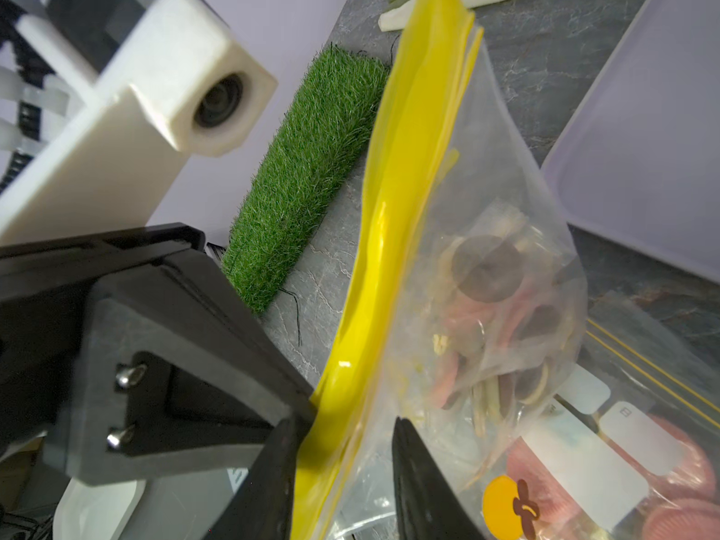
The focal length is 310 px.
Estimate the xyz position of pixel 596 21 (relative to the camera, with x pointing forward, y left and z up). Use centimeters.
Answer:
(23.7, -17.5, 17.3)

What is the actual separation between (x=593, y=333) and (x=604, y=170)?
0.323 feet

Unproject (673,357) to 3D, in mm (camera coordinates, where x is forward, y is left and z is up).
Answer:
(176, -166, -43)

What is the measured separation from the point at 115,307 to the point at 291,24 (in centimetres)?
54.5

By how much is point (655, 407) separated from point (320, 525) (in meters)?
0.186

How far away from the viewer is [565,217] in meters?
0.212

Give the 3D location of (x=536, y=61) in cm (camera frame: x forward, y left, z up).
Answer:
(26.0, -14.4, 16.0)

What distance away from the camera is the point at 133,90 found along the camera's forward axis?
7.1cm

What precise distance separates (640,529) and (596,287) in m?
0.115

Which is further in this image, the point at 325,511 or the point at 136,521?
the point at 136,521

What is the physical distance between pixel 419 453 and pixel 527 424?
0.135 meters

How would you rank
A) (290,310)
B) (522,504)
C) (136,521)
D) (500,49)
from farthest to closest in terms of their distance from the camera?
1. (136,521)
2. (290,310)
3. (500,49)
4. (522,504)

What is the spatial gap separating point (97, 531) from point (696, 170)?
2.968ft

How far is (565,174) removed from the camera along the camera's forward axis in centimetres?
22.3

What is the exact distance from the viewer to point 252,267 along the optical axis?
0.371 m

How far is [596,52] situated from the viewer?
9.15 inches

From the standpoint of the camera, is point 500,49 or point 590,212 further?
point 500,49

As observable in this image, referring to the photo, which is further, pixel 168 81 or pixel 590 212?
pixel 590 212

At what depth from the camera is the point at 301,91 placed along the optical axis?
422mm

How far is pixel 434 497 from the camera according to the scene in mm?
67

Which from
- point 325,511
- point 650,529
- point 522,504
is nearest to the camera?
point 325,511

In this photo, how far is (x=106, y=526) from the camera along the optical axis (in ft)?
1.719

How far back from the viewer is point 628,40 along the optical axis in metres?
0.217
